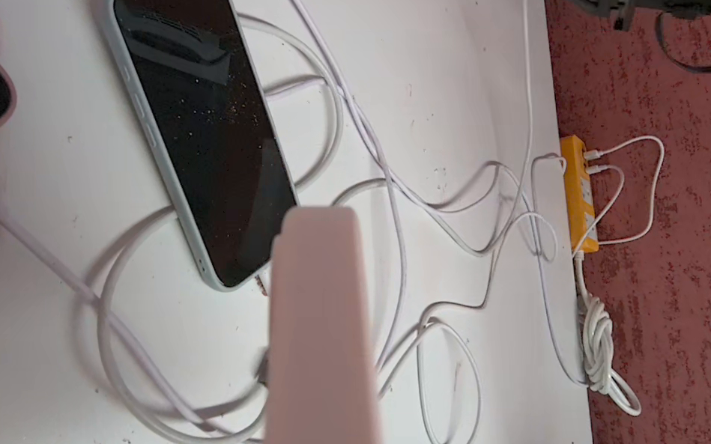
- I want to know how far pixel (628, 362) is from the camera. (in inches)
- I'd say 29.3in.
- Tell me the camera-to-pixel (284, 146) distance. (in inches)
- Close to 12.5in.
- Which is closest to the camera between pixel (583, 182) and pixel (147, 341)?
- Pixel (147, 341) is closest.
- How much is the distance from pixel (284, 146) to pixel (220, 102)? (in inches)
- 2.4in
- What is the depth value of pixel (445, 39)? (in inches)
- Somewhere near 19.9in.
